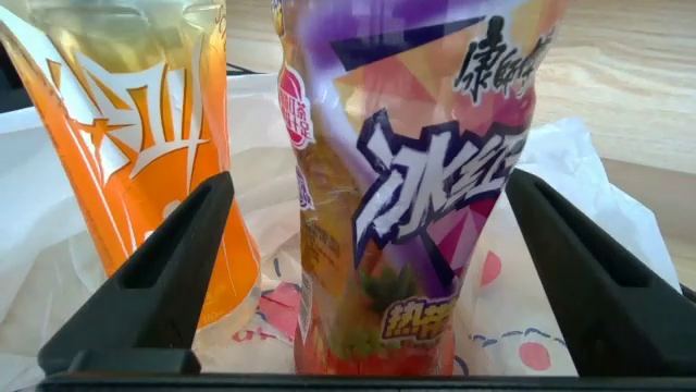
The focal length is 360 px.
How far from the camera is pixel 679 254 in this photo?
233 millimetres

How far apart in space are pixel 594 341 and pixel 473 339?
0.085m

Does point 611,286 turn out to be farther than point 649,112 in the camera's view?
No

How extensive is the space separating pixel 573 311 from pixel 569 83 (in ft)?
1.084

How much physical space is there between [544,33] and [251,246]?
0.145m

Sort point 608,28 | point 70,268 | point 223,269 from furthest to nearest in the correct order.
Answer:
point 608,28 > point 70,268 > point 223,269

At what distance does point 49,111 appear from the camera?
0.110 metres

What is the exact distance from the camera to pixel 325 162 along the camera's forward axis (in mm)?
73

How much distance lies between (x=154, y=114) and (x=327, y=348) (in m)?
0.092

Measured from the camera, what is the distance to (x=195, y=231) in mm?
90

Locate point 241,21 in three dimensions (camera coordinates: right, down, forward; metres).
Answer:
(-0.136, -0.227, 0.453)

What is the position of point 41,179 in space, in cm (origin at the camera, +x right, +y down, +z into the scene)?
(-14.6, -0.9, 16.8)

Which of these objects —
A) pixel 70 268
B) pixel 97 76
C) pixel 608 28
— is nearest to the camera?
pixel 97 76

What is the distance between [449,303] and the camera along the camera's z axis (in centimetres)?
9.9

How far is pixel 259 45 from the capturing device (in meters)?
0.460

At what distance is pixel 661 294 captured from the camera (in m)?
0.071

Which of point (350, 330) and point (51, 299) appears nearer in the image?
point (350, 330)

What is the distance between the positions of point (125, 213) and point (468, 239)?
11.6 centimetres

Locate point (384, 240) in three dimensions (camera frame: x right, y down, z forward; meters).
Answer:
(0.008, 0.009, 0.079)

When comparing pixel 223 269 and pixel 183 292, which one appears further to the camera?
pixel 223 269

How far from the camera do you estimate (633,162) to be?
347mm

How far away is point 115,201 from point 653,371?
15.1 cm

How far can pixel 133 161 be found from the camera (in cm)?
11.5
